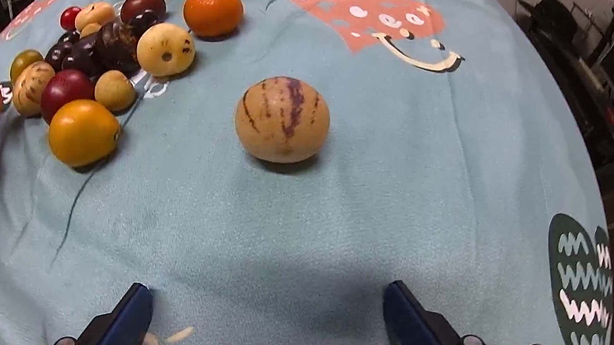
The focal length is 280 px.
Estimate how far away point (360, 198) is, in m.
0.124
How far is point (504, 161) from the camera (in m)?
0.128
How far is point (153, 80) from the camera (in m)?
0.164
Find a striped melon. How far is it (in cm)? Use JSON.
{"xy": [282, 120], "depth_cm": 10.5}
